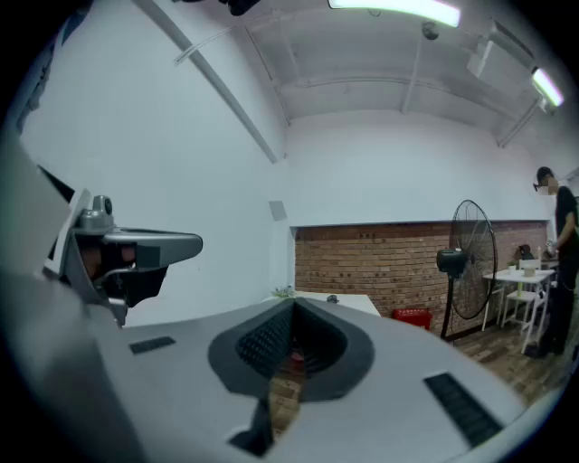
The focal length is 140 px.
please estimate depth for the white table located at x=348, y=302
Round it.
~0.9 meters
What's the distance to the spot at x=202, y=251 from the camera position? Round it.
~0.6 meters
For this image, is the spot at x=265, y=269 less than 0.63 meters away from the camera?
No
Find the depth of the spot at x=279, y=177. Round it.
~1.4 meters
